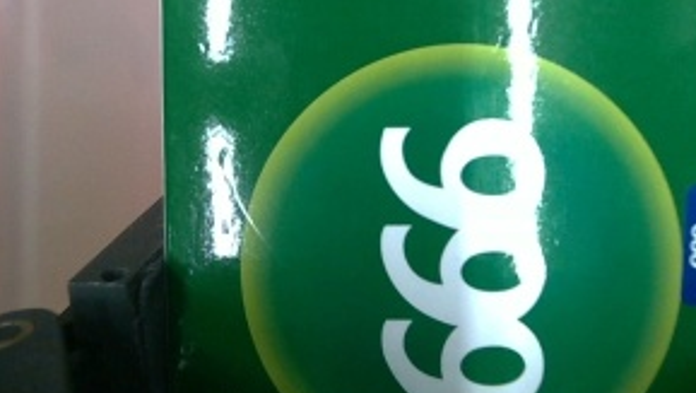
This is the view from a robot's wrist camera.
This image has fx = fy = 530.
Is it more than 200 millimetres from the camera to the spot at pixel (184,321)?
A: Yes
B: No
Answer:
B
Distance of the spot at pixel (391,372) from the lens?
A: 68 millimetres
B: 36 millimetres
Answer:
A
Guess how far the spot at pixel (571,80) is from the lens.
A: 61 millimetres
B: 33 millimetres
C: 113 millimetres
Answer:
A
Camera-to-spot at pixel (639,235) range?
A: 64 millimetres
B: 194 millimetres
C: 111 millimetres
Answer:
A
Estimate the distance between the camera and the spot at pixel (210,153).
A: 142 millimetres
B: 68 millimetres
Answer:
B
distance camera the spot at pixel (497,179)
A: 128 millimetres
B: 257 millimetres
C: 63 millimetres
D: 31 millimetres
Answer:
C
Quick one: depth of the spot at pixel (586,372)?
A: 66 millimetres
B: 35 millimetres
C: 123 millimetres
D: 19 millimetres
Answer:
A
How far is the spot at pixel (391,372) to the spot at pixel (586,372)?
A: 25 millimetres
B: 42 millimetres
Answer:
A
